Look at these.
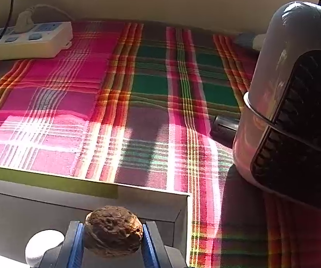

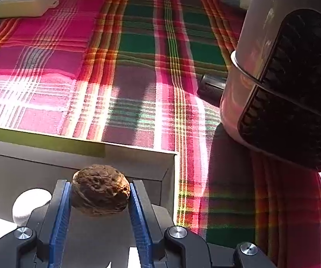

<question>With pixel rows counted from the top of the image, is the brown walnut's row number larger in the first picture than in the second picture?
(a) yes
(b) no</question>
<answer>(a)</answer>
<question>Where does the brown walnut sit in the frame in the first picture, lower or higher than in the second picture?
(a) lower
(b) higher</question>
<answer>(a)</answer>
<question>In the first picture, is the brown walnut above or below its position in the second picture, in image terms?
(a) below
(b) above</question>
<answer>(a)</answer>
